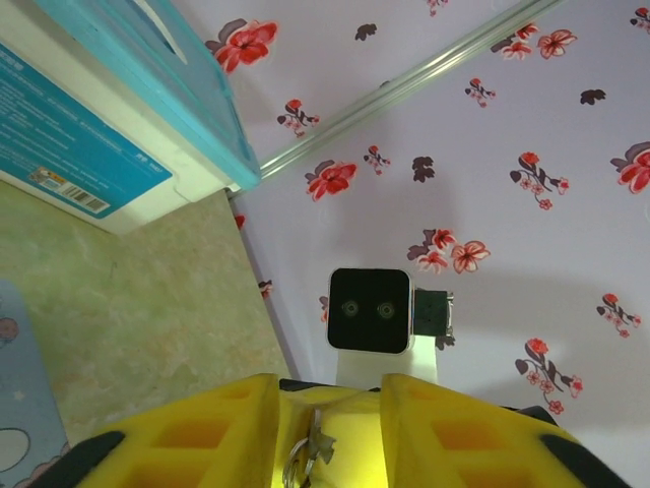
Q1. If you stretched a string from the point at 474,56 straight to the point at 522,181, how long would it be?
A1. about 12 inches

Q2. Let me know the depth of the point at 98,409.
A2. about 13 inches

Q3. Would you say the point at 550,430 sits under 1 inch away from the camera? (Y/N)
A3. N

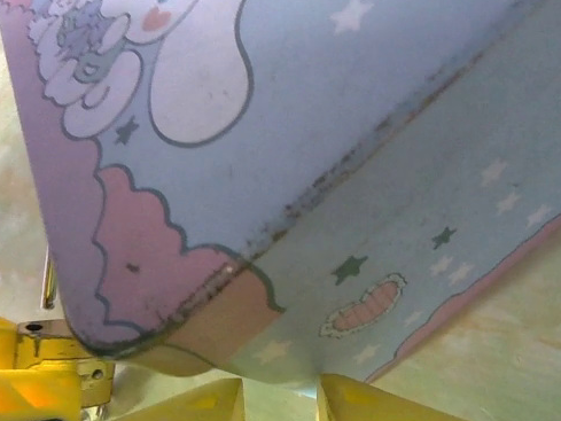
Q4. If you stretched a string from the point at 102,371 straight to the point at 16,318, how long would it be?
A4. about 3 inches

Q5. Let me know the depth of the point at 194,405.
A5. about 3 inches

Q6. Would you say the point at 115,73 sits under 4.4 inches away from the camera? (Y/N)
A6. Y

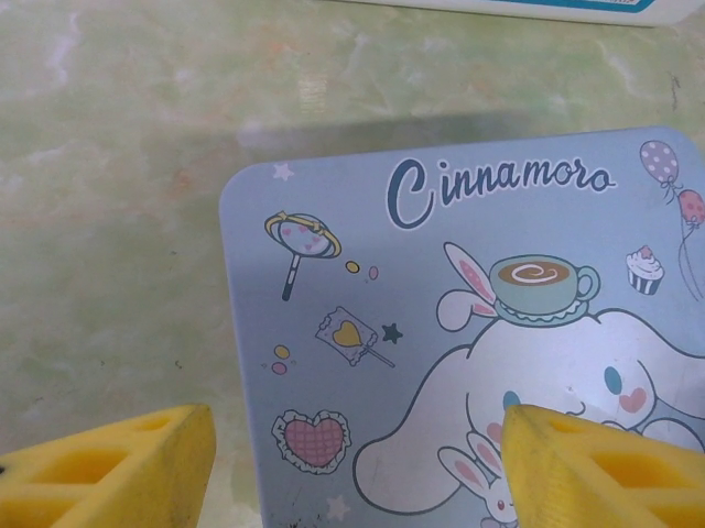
Q7. If you stretched a string from the point at 115,382 straight to the point at 588,22, how long would it be?
A7. about 13 inches

Q8. Let me know the depth of the point at 464,502.
A8. about 4 inches

Q9. Would you say the point at 366,259 sits under 2.1 inches away from the camera? (Y/N)
A9. N

